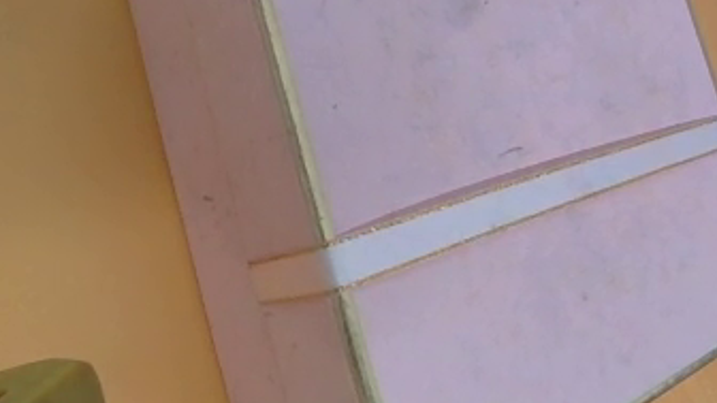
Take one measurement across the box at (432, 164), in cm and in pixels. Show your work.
Physical span: about 15.5 cm
Edges: (187, 228), (715, 91)
Span in pixels = sqrt((715 - 187)^2 + (228 - 91)^2) = 545 px
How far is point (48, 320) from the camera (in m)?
0.19
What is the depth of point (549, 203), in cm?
19.8
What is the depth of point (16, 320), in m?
0.18
